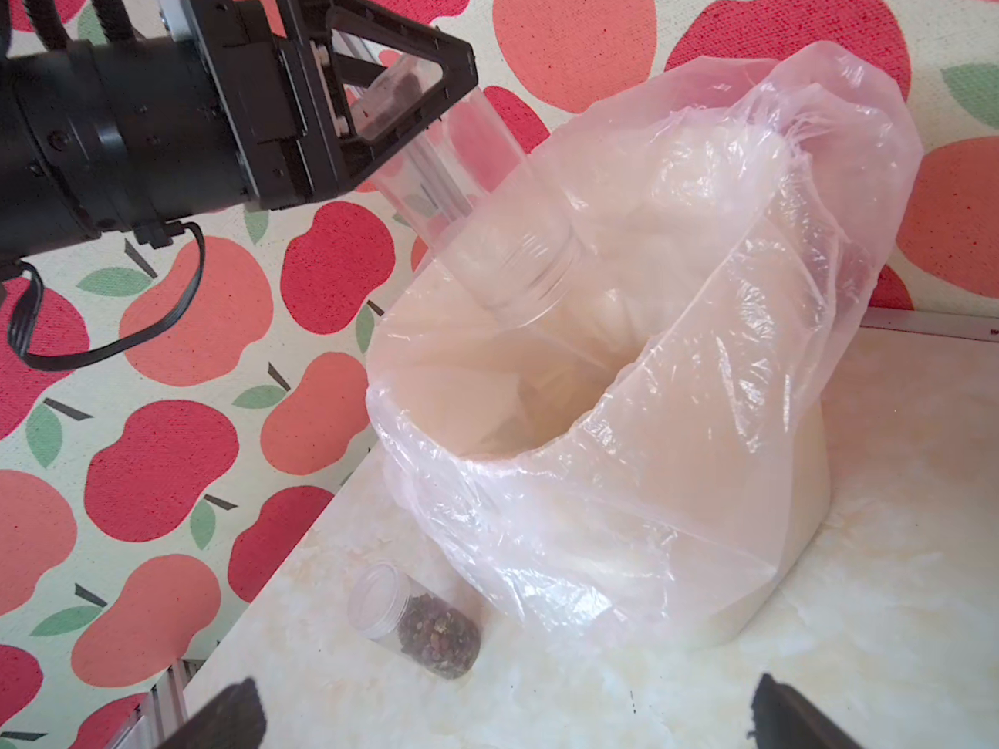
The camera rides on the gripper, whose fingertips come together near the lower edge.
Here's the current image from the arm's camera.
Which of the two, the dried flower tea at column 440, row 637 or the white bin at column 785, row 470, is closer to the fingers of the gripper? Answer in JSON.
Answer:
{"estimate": "white bin"}
